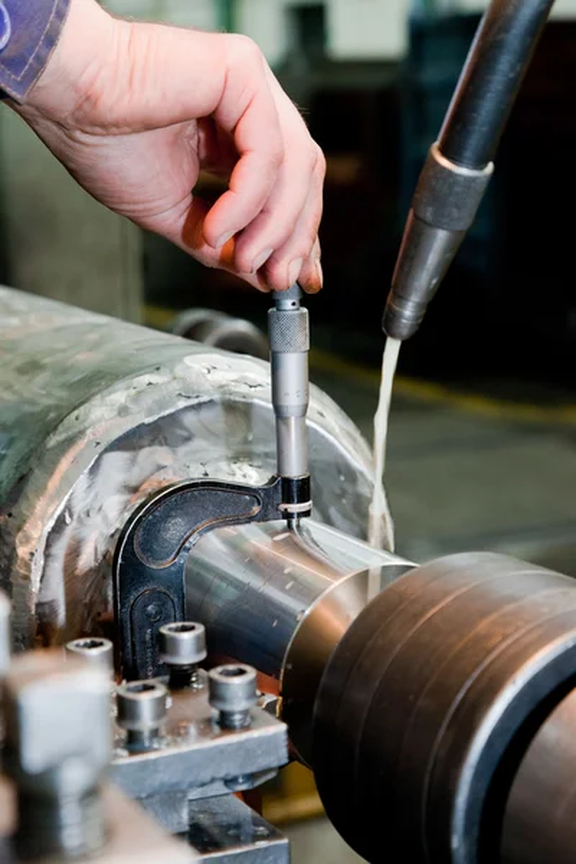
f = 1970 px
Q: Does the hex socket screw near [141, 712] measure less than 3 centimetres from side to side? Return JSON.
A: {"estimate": true}
